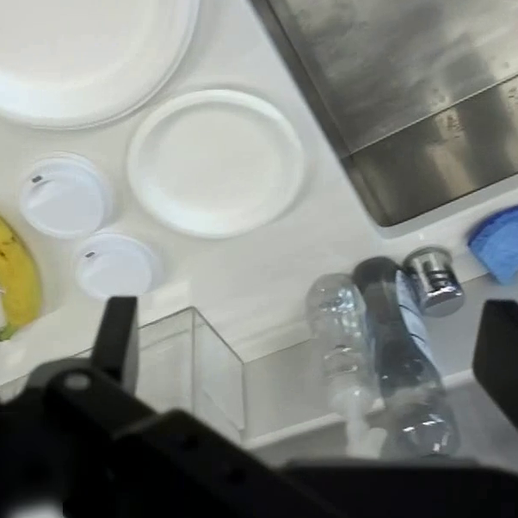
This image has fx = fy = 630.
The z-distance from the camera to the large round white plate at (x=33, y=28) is 18.3 inches.
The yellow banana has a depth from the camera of 23.2 inches.
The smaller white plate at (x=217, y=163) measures 5.9 inches across.
